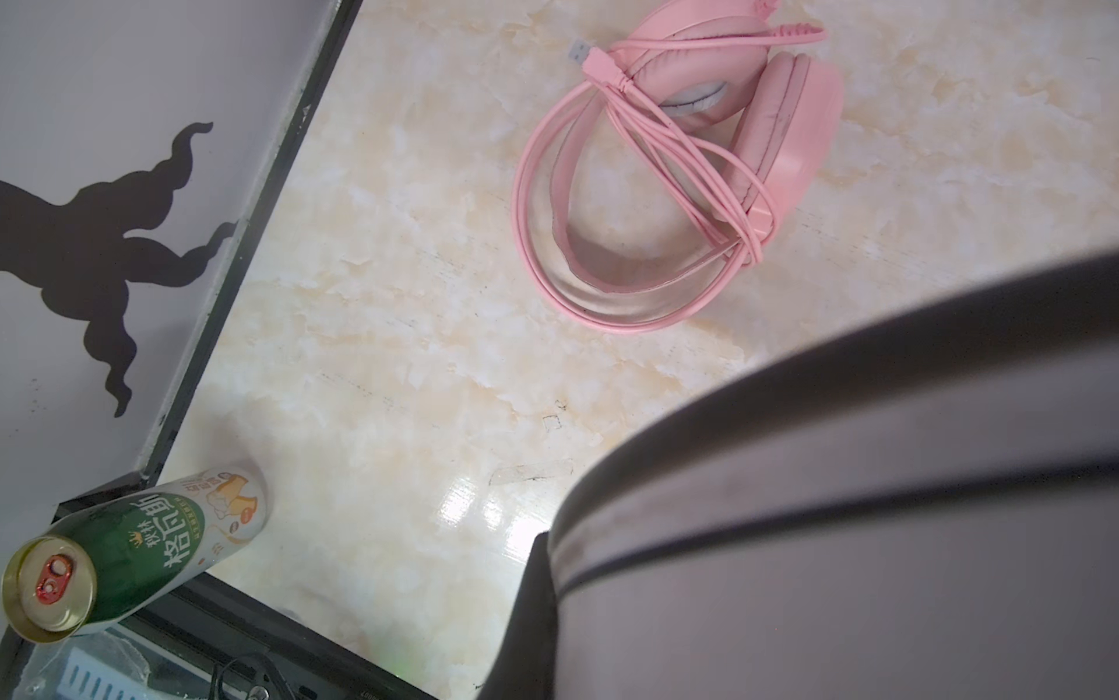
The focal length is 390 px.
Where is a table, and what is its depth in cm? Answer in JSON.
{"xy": [394, 273], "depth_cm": 32.8}
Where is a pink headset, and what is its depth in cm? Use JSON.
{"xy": [787, 133], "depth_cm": 22.2}
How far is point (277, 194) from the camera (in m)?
0.339
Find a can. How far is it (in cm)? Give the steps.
Pixel: (152, 546)
Edge pixels: (117, 499), (151, 601)
Size in pixels = sqrt((151 - 117)^2 + (601 - 499)^2) = 108 px
Real size ≈ 6.2 cm
Distance = focal length * real size / size in pixels = 390 * 6.2 / 108 = 22.4 cm
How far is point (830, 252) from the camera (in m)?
0.313
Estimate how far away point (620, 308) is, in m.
0.319
